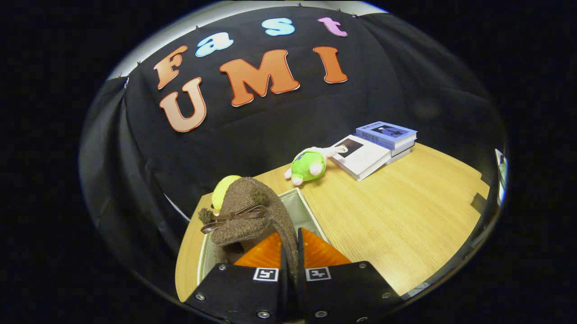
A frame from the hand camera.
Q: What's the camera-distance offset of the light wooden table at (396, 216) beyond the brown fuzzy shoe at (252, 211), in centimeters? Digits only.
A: 15.5
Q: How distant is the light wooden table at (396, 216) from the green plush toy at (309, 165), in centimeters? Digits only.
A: 32.7
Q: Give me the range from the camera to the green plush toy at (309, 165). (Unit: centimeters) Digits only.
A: 48.8
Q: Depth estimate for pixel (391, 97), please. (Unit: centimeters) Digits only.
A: 73.1
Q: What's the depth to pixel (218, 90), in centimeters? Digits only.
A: 59.3
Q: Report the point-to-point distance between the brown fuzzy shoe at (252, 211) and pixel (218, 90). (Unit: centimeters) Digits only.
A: 76.5
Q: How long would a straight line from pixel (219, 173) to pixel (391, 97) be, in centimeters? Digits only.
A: 125.7
